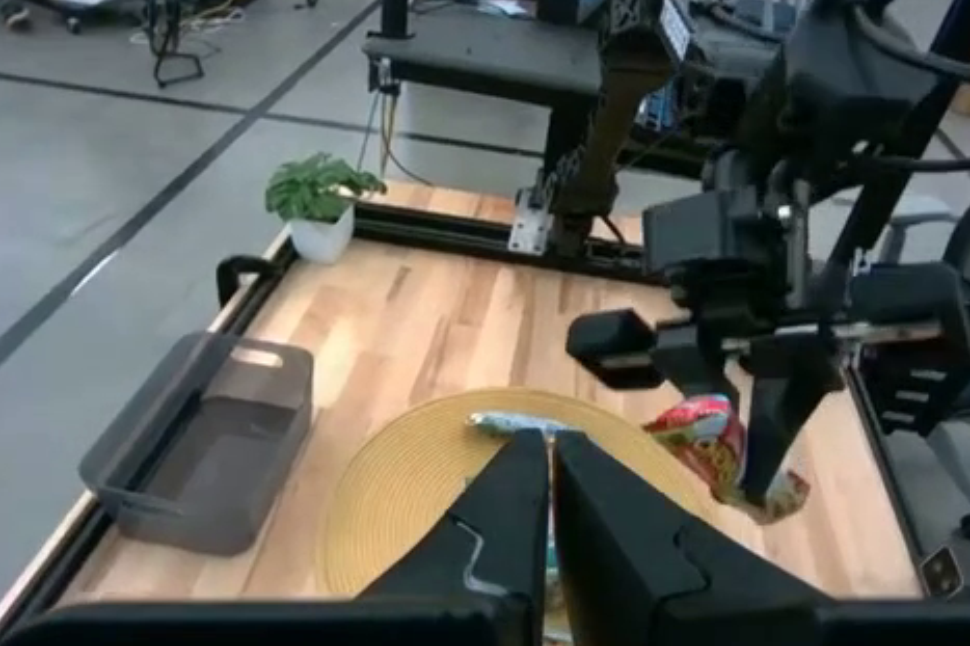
width of the translucent grey bin at x=187, y=460?
=> ~15.6 cm
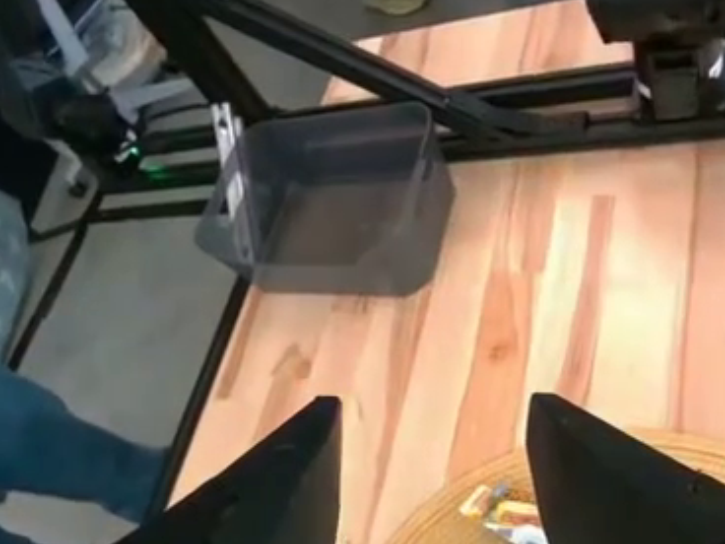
width of the grey bin at x=335, y=227?
=> ~21.2 cm
